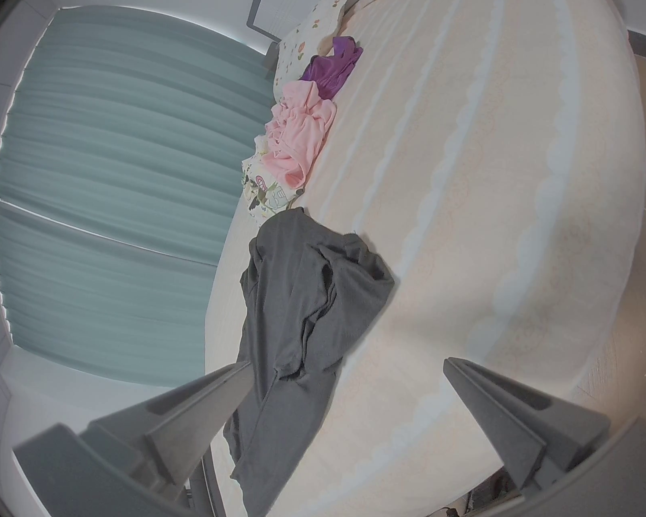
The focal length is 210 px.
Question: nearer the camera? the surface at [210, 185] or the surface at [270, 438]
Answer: Going with the surface at [270, 438].

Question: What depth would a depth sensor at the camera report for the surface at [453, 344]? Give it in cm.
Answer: About 10.3 cm.

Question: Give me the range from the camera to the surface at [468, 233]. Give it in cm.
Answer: Approximately 11.1 cm.

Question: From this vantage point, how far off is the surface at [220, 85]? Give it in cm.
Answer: Maybe 117.7 cm.

